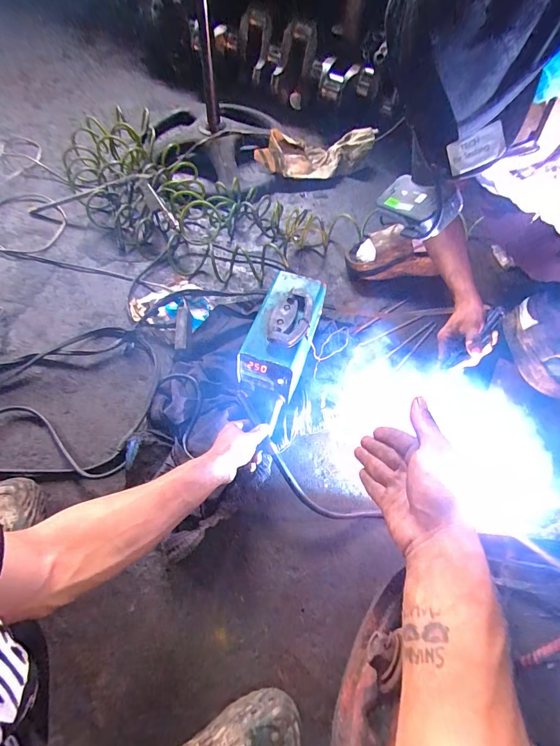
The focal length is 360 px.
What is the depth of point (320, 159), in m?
1.03
